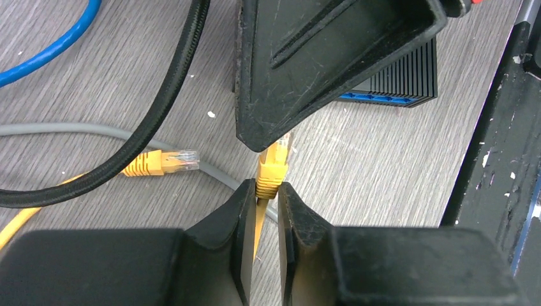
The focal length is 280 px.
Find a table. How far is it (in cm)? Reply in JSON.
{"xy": [383, 166], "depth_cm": 20.7}
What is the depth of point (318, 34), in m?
0.09
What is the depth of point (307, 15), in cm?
9.2
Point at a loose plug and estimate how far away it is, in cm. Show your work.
Position in the image: (163, 162)
Endpoints: (159, 150), (160, 175)
Size in pixels = sqrt((160 - 159)**2 + (175 - 150)**2) = 25 px
True size ~ 1.5 cm
Distance = focal length * true size / size in pixels = 280 * 1.5 / 25 = 16.8 cm
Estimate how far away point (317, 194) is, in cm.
19.5
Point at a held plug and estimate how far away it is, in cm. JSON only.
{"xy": [274, 167], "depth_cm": 13.0}
